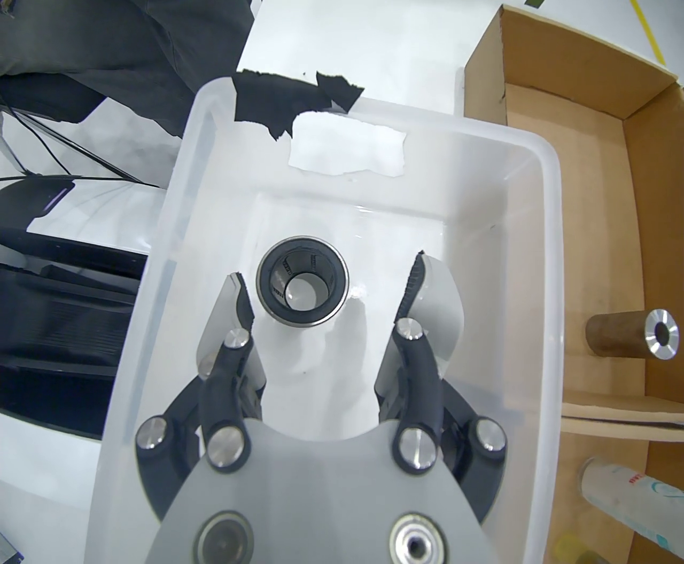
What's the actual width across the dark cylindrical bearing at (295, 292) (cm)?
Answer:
5
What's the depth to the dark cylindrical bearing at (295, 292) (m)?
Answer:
0.21
